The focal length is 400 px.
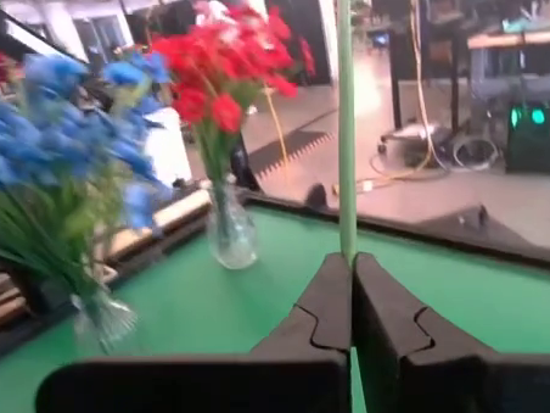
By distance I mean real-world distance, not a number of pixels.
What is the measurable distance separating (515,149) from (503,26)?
0.822m

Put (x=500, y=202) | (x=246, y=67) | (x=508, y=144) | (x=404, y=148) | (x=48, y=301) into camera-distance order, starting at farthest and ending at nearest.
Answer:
1. (x=404, y=148)
2. (x=508, y=144)
3. (x=500, y=202)
4. (x=48, y=301)
5. (x=246, y=67)

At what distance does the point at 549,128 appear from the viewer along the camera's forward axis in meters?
2.282

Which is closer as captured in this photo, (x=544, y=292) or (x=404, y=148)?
(x=544, y=292)

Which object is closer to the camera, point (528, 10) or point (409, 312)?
point (409, 312)

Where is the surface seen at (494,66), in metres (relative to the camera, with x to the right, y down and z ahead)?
(1.531, -0.977, 2.578)

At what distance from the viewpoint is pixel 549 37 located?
2.286 m

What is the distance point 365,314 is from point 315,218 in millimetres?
611

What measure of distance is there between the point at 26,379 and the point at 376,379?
538 millimetres

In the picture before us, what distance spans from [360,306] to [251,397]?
5.3 centimetres

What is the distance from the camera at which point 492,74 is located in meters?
2.613

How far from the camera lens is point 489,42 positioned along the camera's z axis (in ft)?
8.332

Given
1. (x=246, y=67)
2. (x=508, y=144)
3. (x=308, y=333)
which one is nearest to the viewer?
(x=308, y=333)

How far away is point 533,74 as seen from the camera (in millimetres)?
2424

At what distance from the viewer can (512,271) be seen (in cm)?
47.5

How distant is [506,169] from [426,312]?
2.962 m

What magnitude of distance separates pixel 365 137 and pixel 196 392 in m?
3.891

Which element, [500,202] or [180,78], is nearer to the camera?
[180,78]

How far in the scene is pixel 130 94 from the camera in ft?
1.112

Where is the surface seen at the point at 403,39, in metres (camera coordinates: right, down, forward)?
(1.016, -1.318, 3.000)

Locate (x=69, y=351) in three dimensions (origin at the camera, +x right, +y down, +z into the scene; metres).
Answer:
(-0.255, 0.182, 0.512)

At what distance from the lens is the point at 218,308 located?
52.9cm

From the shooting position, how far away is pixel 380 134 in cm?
359.1
